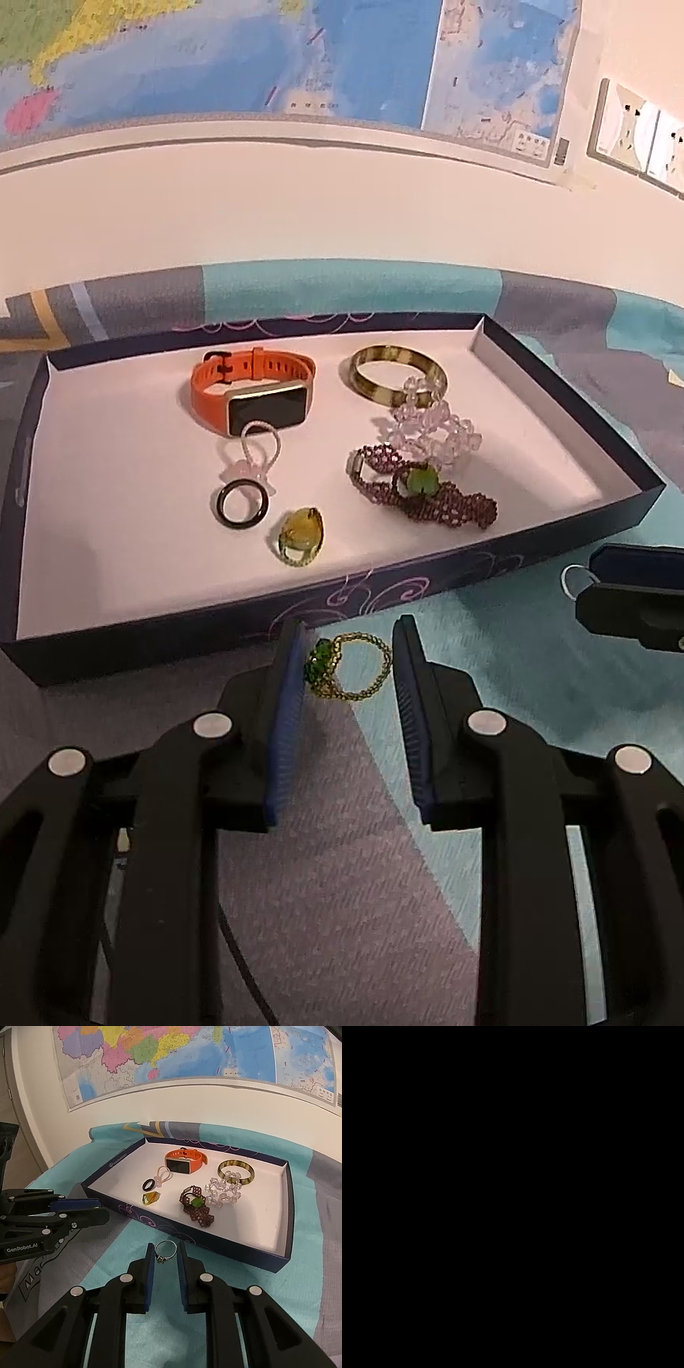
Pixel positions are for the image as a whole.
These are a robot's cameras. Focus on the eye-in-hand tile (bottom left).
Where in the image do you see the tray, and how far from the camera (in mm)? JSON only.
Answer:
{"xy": [163, 1227], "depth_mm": 176}

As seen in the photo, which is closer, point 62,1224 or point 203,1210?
point 62,1224

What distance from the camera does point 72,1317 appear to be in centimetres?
4.3

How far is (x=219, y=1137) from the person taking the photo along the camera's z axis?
1.054 feet

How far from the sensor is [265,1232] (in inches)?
6.42

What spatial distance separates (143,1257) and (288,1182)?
0.22 m

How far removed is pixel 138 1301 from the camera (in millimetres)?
64

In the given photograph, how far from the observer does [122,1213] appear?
212mm

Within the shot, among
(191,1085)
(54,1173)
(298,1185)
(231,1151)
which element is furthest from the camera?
(54,1173)

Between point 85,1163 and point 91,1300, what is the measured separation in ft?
1.27

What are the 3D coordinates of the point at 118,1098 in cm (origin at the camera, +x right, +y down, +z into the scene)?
(-15.6, -30.5, 41.2)

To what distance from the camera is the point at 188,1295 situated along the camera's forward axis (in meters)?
0.07

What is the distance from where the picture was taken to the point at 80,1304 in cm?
5.3

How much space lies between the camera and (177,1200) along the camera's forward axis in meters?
0.22

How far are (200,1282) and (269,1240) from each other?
0.13 metres

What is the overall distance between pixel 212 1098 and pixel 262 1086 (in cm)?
11.5

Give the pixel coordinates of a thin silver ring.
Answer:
(165,1251)

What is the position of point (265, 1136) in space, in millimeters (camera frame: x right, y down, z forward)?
(193, -125, 272)

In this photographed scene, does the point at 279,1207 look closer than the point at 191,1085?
Yes
